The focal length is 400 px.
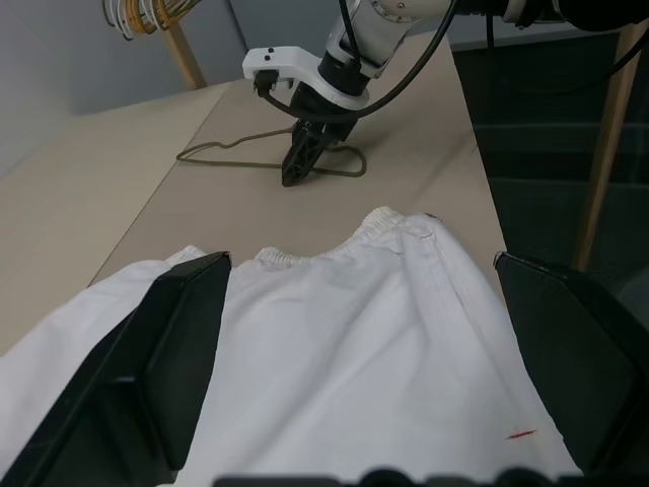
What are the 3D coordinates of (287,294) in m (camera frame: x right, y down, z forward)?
(-0.024, 0.035, 0.279)

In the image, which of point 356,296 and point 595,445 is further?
point 356,296

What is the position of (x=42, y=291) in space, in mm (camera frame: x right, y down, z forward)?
(-285, 49, 401)

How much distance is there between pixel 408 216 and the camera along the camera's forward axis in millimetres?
314

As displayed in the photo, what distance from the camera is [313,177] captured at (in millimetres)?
415

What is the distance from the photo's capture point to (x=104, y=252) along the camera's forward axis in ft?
1.388

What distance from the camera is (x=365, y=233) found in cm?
32.3

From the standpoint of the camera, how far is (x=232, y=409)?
0.233 metres

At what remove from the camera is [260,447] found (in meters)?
0.216

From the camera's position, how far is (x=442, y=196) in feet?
1.109

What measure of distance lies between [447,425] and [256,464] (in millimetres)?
102

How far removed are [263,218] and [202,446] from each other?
21.5cm

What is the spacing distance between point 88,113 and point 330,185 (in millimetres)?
707

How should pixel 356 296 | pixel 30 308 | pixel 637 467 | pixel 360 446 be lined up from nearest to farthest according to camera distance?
1. pixel 637 467
2. pixel 360 446
3. pixel 356 296
4. pixel 30 308

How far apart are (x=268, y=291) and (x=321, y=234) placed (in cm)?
8.6

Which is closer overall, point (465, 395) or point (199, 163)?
point (465, 395)

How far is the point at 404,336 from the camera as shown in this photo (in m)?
0.246

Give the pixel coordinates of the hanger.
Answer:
(234,162)
